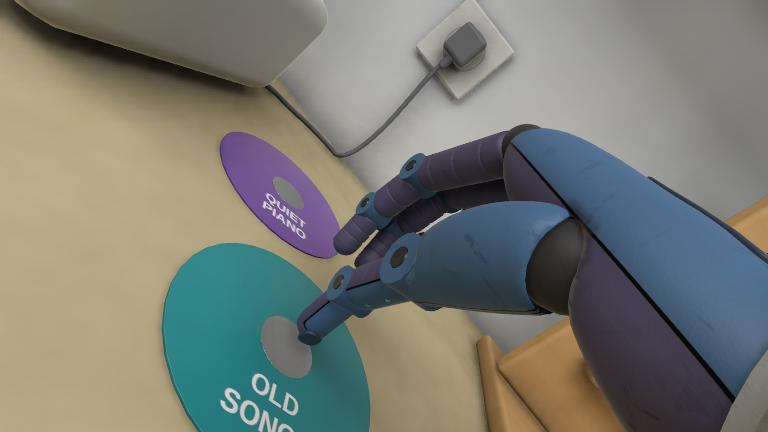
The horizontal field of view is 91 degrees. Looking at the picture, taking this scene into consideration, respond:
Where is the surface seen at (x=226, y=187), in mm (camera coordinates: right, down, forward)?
(-94, -17, 225)

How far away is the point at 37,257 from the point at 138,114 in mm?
112

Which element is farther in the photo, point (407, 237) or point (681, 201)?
point (407, 237)

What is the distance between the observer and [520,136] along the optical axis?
0.122 meters

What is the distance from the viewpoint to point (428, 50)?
45.3 centimetres

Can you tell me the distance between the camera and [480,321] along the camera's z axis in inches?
20.14

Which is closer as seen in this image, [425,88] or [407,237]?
[407,237]

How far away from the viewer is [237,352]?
0.152m

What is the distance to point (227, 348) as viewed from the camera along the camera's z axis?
0.149 meters

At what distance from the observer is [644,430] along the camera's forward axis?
0.203 ft

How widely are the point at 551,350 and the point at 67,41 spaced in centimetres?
42.1

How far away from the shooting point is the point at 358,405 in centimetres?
19.3

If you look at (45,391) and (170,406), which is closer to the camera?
(45,391)

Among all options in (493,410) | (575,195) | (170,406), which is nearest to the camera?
(575,195)

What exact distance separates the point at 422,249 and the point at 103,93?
18.5 cm

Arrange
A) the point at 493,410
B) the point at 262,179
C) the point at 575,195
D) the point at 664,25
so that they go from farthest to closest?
the point at 664,25 > the point at 493,410 > the point at 262,179 > the point at 575,195

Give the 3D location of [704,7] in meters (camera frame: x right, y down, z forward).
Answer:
(0.347, -0.226, 0.407)

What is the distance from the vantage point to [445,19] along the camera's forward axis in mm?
444

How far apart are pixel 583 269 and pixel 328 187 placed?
1.048 ft

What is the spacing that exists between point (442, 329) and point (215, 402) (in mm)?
285

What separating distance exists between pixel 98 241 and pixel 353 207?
0.909 ft

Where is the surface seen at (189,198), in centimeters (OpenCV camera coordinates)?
(-9.9, -0.9, 19.1)

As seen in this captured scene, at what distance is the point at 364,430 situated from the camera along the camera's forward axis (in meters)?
0.184
